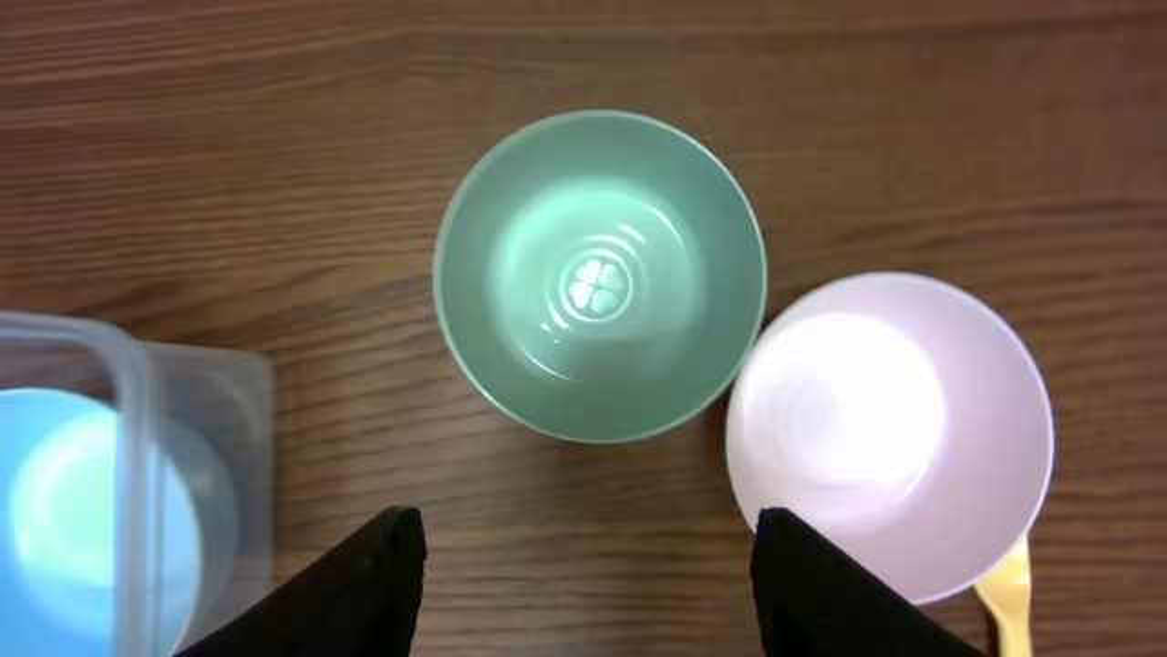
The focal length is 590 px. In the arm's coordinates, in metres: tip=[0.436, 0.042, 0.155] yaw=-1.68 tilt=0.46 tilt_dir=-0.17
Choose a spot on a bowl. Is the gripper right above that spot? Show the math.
Bowl: pixel (888, 426)
Spot straight below the gripper: (569, 433)
Error right in the picture: about 0.139 m
Error up in the picture: about -0.002 m
Picture right, in the arm's axes = (cos(yaw), sin(yaw)) = (cos(-1.68), sin(-1.68)) = (-0.109, -0.994)
Picture up, in the arm's axes = (-sin(yaw), cos(yaw)) = (0.994, -0.109)
Move = error right * picture right + error up * picture up = 0.139 * (-0.109, -0.994) + (-0.002) * (0.994, -0.109) = (-0.017, -0.138) m
Target = tip + move = (0.436, 0.042) + (-0.017, -0.138) = (0.419, -0.096) m
Length of the move = sqrt((-0.017)^2 + (-0.138)^2) = 0.139 m
Lined up (within 0.02 m)? 0.139 >= 0.02, so no
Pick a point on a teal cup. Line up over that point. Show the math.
Teal cup: pixel (602, 254)
Spot straight below the gripper: (569, 433)
Error right in the picture: about 0.013 m
Error up in the picture: about 0.071 m
Picture right, in the arm's axes = (cos(yaw), sin(yaw)) = (cos(-1.68), sin(-1.68)) = (-0.109, -0.994)
Picture up, in the arm's axes = (-sin(yaw), cos(yaw)) = (0.994, -0.109)
Move = error right * picture right + error up * picture up = 0.013 * (-0.109, -0.994) + 0.071 * (0.994, -0.109) = (0.069, -0.021) m
Target = tip + move = (0.436, 0.042) + (0.069, -0.021) = (0.505, 0.021) m
Length of the move = sqrt(0.069^2 + (-0.021)^2) = 0.072 m
Lined up before the move (within 0.02 m)? 0.072 >= 0.02, so no
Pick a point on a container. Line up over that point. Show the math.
Container: pixel (135, 418)
Spot straight below the gripper: (569, 433)
Error right in the picture: about -0.118 m
Error up in the picture: about 0.011 m
Picture right, in the arm's axes = (cos(yaw), sin(yaw)) = (cos(-1.68), sin(-1.68)) = (-0.109, -0.994)
Picture up, in the arm's axes = (-sin(yaw), cos(yaw)) = (0.994, -0.109)
Move = error right * picture right + error up * picture up = -0.118 * (-0.109, -0.994) + 0.011 * (0.994, -0.109) = (0.024, 0.116) m
Target = tip + move = (0.436, 0.042) + (0.024, 0.116) = (0.460, 0.158) m
Length of the move = sqrt(0.024^2 + 0.116^2) = 0.118 m
Lined up before the move (within 0.02 m)? 0.118 >= 0.02, so no
